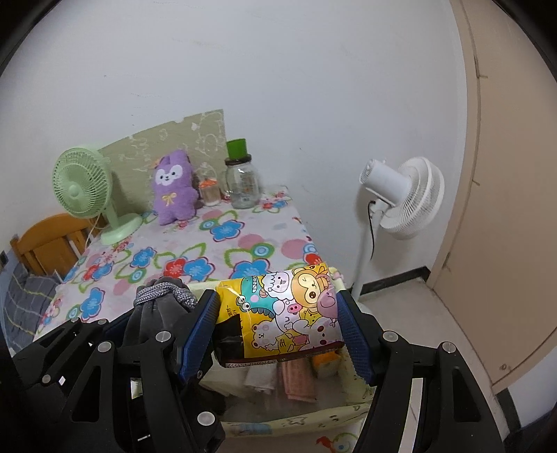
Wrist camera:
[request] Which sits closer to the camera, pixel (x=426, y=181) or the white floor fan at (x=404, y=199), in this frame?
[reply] Pixel (x=426, y=181)
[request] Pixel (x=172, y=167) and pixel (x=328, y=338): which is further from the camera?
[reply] Pixel (x=172, y=167)
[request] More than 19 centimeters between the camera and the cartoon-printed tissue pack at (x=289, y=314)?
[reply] No
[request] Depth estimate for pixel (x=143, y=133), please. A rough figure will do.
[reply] 54 centimeters
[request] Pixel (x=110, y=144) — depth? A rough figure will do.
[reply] 52 centimeters
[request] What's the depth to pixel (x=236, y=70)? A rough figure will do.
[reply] 49 centimeters
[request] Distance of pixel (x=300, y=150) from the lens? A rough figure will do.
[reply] 66 centimeters
